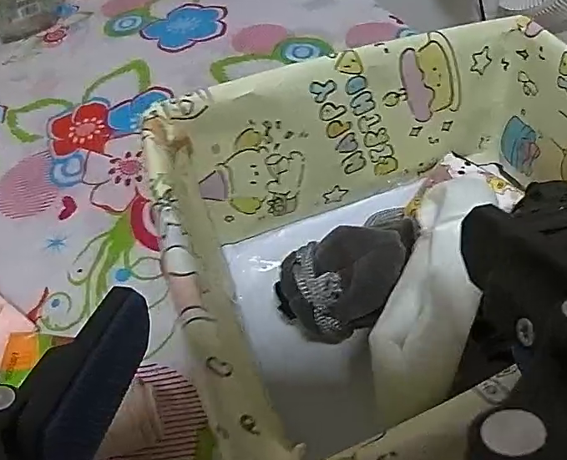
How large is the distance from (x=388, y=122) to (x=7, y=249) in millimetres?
236

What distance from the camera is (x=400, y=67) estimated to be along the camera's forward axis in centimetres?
21.8

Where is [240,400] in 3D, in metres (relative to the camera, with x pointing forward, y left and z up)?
(0.121, 0.011, -0.042)

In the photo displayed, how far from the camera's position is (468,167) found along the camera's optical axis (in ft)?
0.819

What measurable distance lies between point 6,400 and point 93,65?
40.0 cm

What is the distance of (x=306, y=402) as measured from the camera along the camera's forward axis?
21.0cm

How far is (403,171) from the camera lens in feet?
0.854

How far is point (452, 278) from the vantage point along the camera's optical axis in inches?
6.17

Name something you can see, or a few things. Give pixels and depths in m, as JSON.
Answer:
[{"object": "yellow cartoon-print box", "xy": [389, 105], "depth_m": 0.230}, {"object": "grey sock", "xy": [346, 272], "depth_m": 0.193}, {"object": "floral tablecloth", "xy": [4, 204], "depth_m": 0.313}]

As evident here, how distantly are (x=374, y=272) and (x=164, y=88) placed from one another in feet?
0.853

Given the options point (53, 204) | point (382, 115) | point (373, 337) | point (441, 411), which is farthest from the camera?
point (53, 204)

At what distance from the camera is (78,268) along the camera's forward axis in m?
0.274

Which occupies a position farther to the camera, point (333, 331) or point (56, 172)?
point (56, 172)

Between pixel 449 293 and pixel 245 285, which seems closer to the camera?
pixel 449 293

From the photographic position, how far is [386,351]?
5.86 inches

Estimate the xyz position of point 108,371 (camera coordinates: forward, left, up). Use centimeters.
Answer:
(9.4, 3.4, -2.8)

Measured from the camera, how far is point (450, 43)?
21.9 cm
